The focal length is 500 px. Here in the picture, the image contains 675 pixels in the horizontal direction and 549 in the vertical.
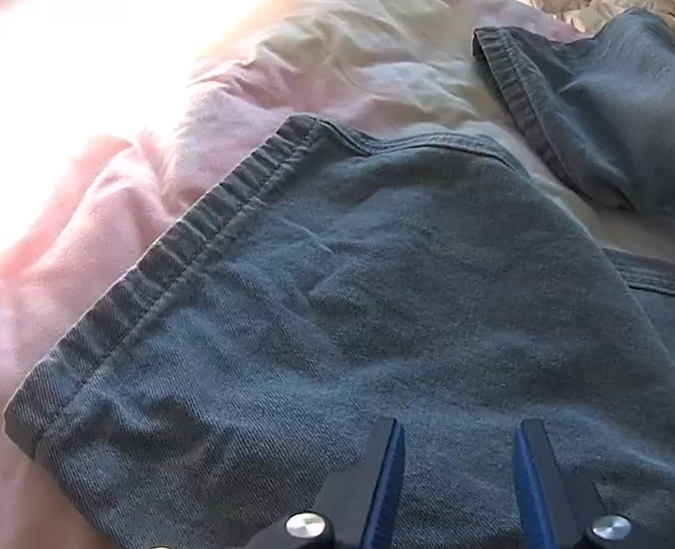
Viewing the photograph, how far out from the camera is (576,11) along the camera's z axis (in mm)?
798

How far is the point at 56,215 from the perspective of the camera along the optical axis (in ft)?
0.719

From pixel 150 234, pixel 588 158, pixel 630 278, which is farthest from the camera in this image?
pixel 588 158

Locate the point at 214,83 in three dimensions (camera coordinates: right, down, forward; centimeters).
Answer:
(-7.9, -11.4, 28.2)

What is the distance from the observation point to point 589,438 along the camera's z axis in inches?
6.10

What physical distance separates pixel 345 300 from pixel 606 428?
11.2cm

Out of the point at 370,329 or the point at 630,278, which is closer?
the point at 370,329

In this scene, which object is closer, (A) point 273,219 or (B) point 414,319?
(B) point 414,319

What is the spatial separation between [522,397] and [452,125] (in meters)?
0.195

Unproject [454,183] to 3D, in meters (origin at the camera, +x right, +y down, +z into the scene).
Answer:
(0.053, -0.043, 0.225)

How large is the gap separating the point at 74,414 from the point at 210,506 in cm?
5.1

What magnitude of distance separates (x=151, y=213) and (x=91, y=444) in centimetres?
10.6

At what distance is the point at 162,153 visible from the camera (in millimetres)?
240

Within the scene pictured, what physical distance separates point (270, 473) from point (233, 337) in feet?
0.172

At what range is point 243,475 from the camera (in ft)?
0.461

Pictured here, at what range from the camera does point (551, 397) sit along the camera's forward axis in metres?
0.170

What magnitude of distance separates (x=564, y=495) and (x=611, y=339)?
12.2 cm

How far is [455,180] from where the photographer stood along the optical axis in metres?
0.225

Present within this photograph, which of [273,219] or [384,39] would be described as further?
[384,39]

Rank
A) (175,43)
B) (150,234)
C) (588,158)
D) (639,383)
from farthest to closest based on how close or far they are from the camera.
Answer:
(175,43)
(588,158)
(150,234)
(639,383)

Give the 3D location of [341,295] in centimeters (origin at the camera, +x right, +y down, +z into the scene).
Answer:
(0.1, 0.8, 19.3)

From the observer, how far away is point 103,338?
0.156m

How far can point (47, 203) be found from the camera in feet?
0.738
